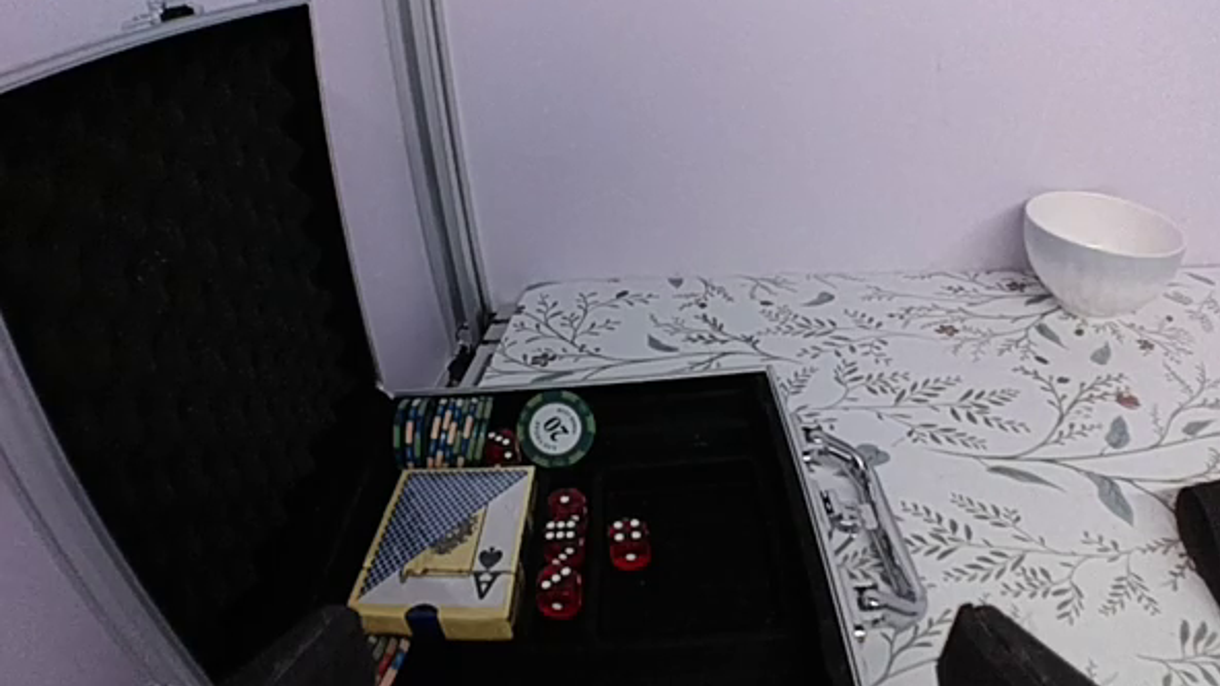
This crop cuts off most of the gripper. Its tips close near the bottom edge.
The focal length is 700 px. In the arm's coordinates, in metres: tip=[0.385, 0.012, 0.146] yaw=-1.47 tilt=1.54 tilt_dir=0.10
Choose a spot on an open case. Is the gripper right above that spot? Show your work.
Open case: at (712, 627)
Where the gripper would land: below the picture
Gap right in the picture ≈ 0.012 m
Gap up in the picture ≈ 0.095 m
Picture right, in the arm's axes = (cos(yaw), sin(yaw)) = (cos(-1.47), sin(-1.47)) = (0.101, -0.995)
Picture up, in the arm's axes = (-sin(yaw), cos(yaw)) = (0.995, 0.101)
Move = gap right * picture right + gap up * picture up = 0.012 * (0.101, -0.995) + 0.095 * (0.995, 0.101) = (0.096, -0.002) m
Target = tip + move = (0.385, 0.012) + (0.096, -0.002) = (0.481, 0.010) m
Distance to move = sqrt(0.096^2 + (-0.002)^2) = 0.096 m
Lined up (within 0.02 m)? 0.096 >= 0.02, so no
